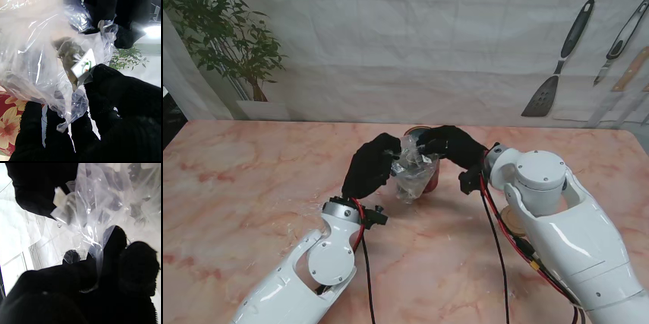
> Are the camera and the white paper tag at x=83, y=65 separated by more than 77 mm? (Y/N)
Y
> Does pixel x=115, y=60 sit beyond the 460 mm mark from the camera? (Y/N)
Y
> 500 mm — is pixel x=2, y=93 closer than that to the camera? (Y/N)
Y
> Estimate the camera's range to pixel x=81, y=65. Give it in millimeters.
101 mm
